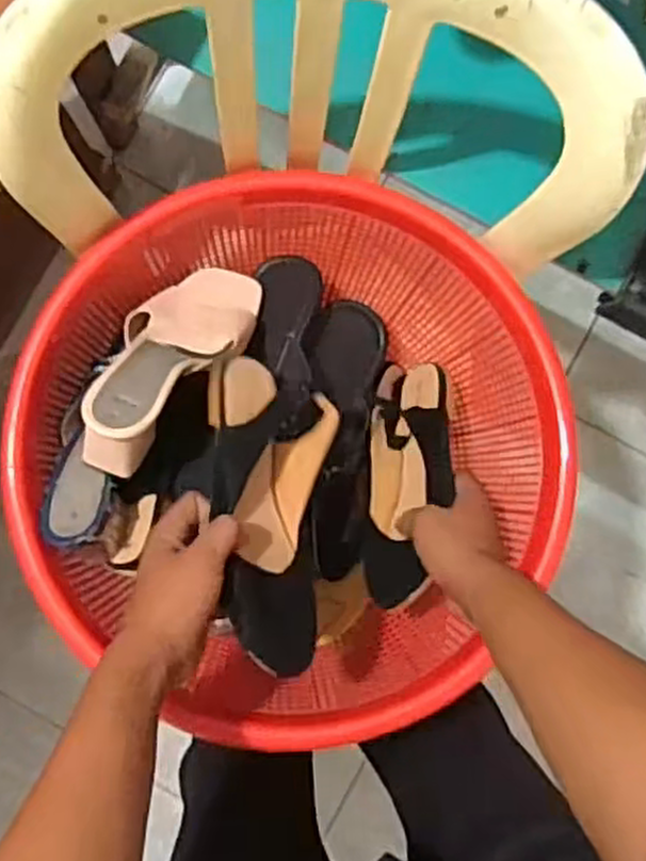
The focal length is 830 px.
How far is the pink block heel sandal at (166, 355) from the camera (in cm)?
71.6
